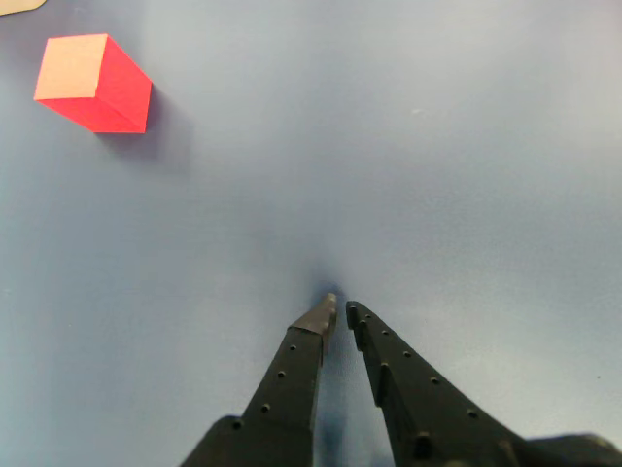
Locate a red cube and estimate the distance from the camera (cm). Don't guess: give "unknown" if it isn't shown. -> <93, 83>, 12 centimetres
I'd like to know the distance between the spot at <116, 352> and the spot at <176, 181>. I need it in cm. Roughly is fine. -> 11 centimetres.
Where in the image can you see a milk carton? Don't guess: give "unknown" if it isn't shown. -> unknown
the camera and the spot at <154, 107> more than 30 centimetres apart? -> Nope.
